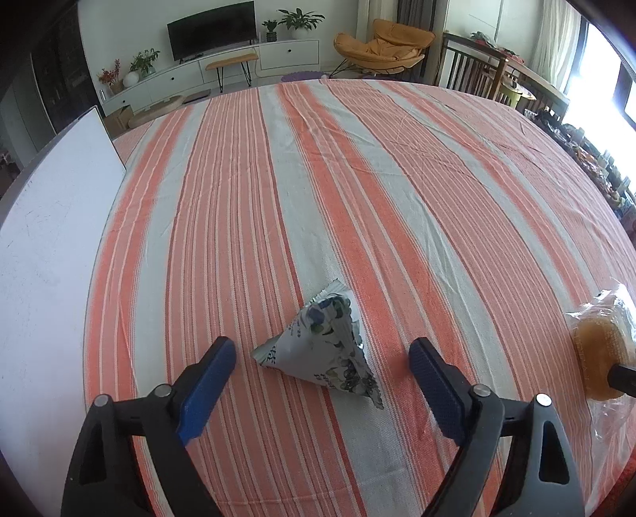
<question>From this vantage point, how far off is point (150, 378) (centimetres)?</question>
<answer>The depth is 10.3 centimetres.</answer>
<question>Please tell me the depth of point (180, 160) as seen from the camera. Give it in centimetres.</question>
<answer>Estimated at 20.4 centimetres.</answer>
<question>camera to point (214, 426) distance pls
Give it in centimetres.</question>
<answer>Approximately 9.5 centimetres.</answer>
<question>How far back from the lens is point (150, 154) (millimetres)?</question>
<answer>The depth is 221 millimetres.</answer>
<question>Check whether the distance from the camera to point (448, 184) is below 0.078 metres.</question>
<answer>Nope.</answer>
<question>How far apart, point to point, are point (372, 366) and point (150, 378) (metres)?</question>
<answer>roughly 0.122 metres</answer>
